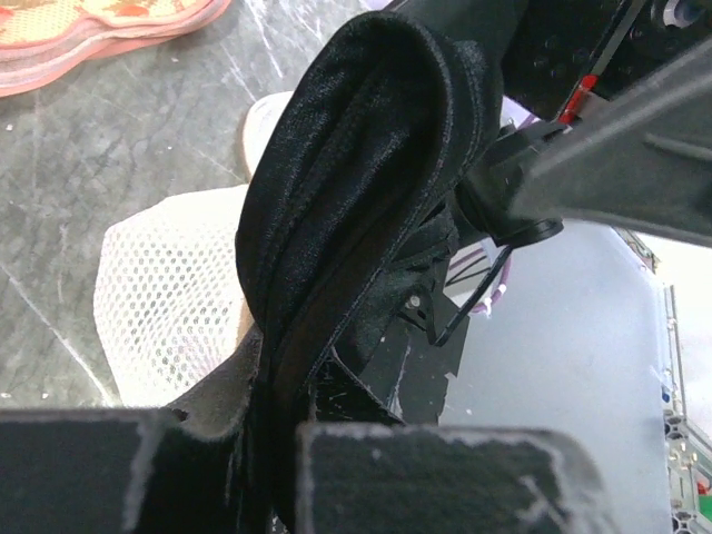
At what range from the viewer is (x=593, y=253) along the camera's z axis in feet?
2.297

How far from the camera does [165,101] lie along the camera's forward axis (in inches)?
13.28

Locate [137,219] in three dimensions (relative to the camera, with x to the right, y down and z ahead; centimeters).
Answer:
(-13.9, -3.0, 29.5)

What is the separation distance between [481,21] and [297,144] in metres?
0.133

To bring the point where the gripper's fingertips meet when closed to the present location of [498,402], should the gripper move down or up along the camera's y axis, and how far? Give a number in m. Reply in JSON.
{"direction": "down", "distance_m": 0.108}

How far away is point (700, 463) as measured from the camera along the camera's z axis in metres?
0.663

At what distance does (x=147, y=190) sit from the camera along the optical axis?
1.004ft

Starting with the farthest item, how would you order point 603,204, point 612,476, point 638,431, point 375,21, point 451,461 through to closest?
1. point 638,431
2. point 612,476
3. point 603,204
4. point 375,21
5. point 451,461

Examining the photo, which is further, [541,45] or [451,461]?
[541,45]

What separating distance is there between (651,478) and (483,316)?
319mm

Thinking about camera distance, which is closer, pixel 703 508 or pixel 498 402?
pixel 498 402

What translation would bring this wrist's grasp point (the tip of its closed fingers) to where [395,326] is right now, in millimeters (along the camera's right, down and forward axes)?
(51, 31, 256)

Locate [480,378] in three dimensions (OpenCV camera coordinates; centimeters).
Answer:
(11.3, 10.3, 45.2)

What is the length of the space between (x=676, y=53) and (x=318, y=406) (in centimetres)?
17.9

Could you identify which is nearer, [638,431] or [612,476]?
[612,476]

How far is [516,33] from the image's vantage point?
20.5 centimetres

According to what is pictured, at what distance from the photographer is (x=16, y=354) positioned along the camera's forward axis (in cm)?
23.1

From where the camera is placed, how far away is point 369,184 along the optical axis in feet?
0.309

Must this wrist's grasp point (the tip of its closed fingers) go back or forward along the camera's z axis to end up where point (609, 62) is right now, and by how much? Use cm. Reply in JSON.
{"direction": "forward", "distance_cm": 4.2}

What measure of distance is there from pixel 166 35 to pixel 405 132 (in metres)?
0.320

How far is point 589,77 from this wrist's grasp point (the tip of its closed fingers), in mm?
146

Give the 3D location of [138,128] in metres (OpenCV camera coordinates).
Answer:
(-0.149, -0.095, 0.317)

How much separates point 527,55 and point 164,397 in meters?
0.254

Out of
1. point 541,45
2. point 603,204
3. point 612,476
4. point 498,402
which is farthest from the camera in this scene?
point 612,476

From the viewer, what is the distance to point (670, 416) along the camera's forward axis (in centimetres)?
68.2

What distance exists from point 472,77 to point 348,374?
0.063 metres

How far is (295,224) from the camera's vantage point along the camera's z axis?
0.098 meters
